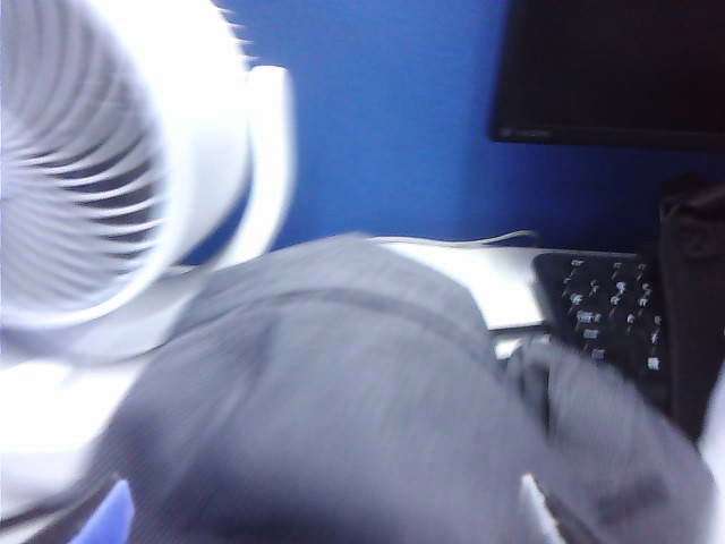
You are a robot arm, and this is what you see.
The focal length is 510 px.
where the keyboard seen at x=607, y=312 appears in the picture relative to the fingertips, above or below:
Above.
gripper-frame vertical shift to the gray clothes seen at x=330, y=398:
Down 1 in.
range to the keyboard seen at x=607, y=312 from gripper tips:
12 in.
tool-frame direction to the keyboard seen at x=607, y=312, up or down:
Down.
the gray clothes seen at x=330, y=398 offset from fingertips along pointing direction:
2 in.
